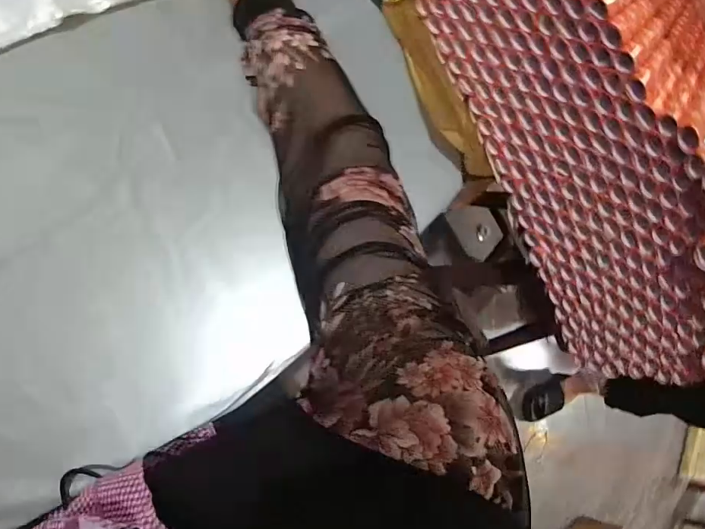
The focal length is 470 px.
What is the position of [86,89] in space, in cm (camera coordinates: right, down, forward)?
(-25.0, -16.9, 37.4)

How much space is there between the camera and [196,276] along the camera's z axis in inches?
17.21

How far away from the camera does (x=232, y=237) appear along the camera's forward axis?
45.9 cm

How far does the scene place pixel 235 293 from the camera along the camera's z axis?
0.460 m

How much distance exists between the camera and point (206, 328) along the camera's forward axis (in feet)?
1.452

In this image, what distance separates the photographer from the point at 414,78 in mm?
551

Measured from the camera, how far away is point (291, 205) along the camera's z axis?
1.081 feet

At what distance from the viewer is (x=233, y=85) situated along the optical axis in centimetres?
45.8

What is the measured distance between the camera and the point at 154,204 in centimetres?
41.4

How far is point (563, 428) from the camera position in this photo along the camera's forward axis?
1.333 m
